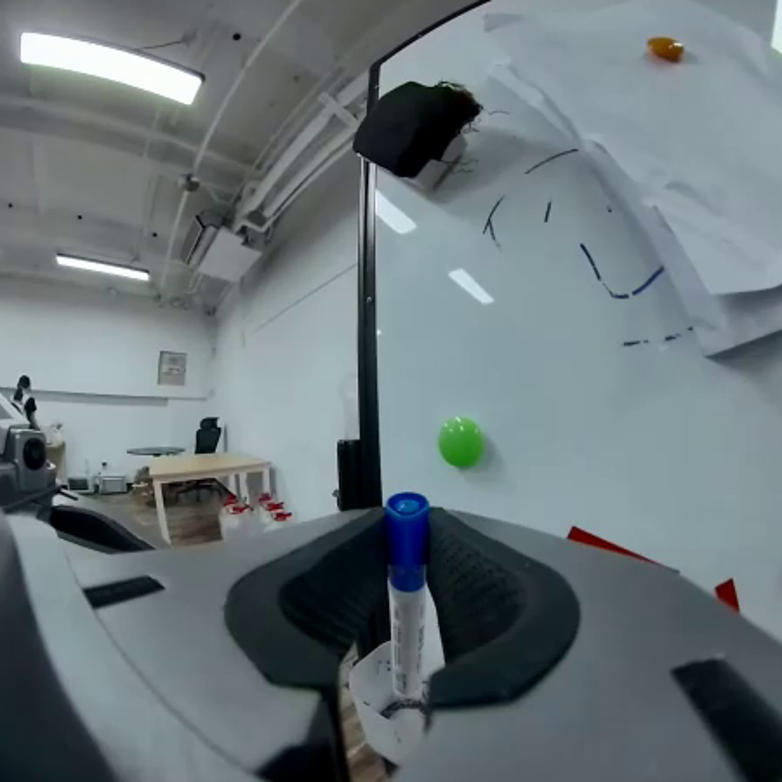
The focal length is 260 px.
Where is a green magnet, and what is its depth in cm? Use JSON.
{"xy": [463, 444], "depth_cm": 14.4}
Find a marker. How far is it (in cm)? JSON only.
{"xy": [407, 617], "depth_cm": 10.3}
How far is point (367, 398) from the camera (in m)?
0.205
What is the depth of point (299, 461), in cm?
189.8
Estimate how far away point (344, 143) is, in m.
1.250
